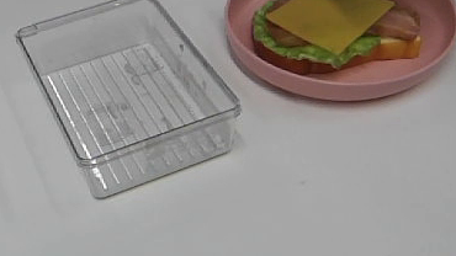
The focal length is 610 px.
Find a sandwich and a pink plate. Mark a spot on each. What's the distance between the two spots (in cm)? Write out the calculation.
Sandwich: at (383, 28), depth: about 54.7 cm
Pink plate: at (381, 78), depth: about 53.9 cm
Offset across the image: about 4.6 cm
Depth offset = 54.7 - 53.9 = 0.8 cm
Total distance = sqrt(offset across the image^2 + depth offset^2) = sqrt(4.6^2 + 0.8^2) = 4.7 cm
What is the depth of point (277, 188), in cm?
47.2
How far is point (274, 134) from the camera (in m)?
0.511
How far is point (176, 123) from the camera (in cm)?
52.7
